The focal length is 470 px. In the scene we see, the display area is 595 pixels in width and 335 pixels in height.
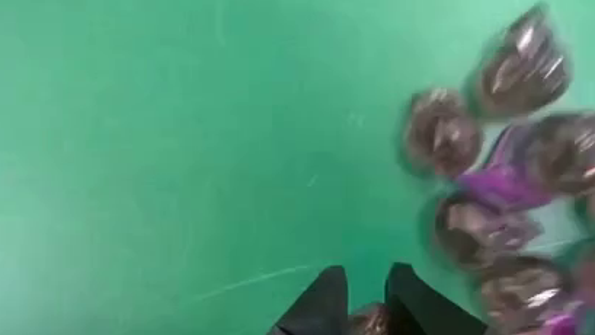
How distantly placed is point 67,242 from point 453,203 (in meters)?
0.114

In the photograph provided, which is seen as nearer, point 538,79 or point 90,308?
point 538,79

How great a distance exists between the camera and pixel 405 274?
3.85 inches

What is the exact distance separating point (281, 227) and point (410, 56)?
5.9 cm

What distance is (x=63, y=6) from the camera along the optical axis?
0.149 metres

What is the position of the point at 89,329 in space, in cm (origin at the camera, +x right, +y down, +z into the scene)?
(-6.3, 4.9, 14.4)

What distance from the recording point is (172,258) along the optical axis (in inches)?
5.50

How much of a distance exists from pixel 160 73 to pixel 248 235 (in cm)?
5.3

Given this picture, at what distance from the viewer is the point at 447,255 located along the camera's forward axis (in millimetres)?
124

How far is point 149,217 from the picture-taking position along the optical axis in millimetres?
142

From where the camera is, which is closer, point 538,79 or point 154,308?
point 538,79

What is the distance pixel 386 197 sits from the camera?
129 millimetres

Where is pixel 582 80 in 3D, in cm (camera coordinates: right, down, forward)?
(7.4, -2.2, 12.0)

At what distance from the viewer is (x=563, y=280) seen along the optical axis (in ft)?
0.375

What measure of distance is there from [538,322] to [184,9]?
129mm

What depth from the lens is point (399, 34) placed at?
0.130 metres

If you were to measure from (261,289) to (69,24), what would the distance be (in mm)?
97

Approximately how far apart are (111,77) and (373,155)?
0.081 m

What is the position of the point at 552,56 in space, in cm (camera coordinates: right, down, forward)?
(6.4, -2.8, 11.7)

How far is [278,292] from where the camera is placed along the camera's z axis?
5.25 inches
